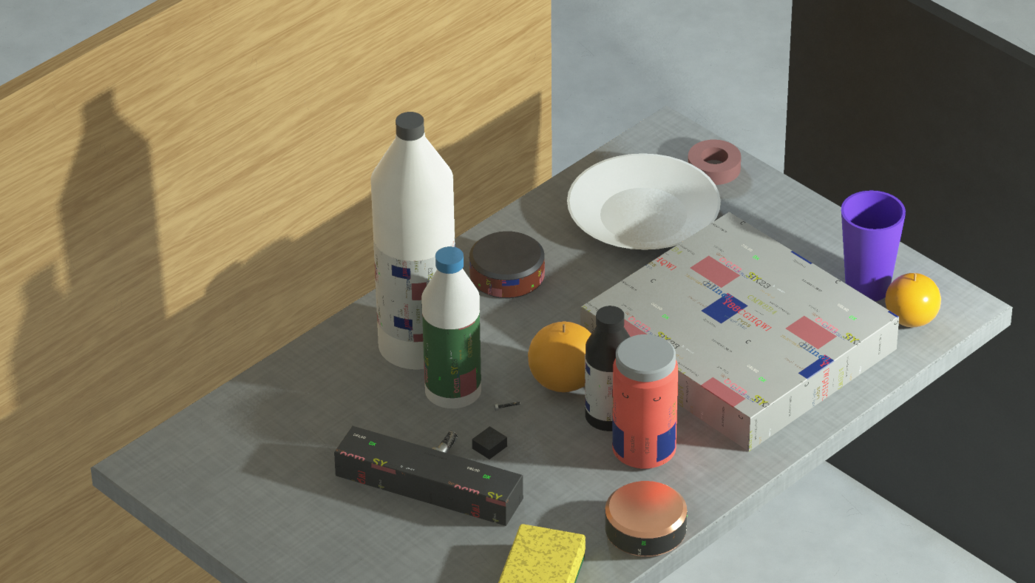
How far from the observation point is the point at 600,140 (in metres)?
5.31

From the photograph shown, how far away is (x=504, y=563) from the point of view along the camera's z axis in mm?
3652

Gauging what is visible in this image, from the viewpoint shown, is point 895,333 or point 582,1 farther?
point 582,1

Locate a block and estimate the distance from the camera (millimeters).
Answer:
[489,442], 3772 millimeters

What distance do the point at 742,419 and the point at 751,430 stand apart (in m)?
0.01

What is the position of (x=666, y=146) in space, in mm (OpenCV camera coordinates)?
(177, -172, 4185)

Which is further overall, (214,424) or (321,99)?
(321,99)

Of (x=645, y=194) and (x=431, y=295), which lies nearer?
(x=431, y=295)

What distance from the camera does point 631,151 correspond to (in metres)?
4.18

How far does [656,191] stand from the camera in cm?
411.2

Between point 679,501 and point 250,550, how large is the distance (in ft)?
1.47

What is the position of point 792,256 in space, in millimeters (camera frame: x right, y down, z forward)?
(307, -39, 3951)

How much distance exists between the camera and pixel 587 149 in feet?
17.37

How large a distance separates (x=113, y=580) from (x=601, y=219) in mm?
742

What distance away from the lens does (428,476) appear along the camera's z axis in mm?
3702

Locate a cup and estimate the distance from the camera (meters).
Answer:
(871, 240), 3.895 meters

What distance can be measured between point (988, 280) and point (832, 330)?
54.5 centimetres

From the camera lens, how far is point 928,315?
3.90m

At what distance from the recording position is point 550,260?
402.6 centimetres
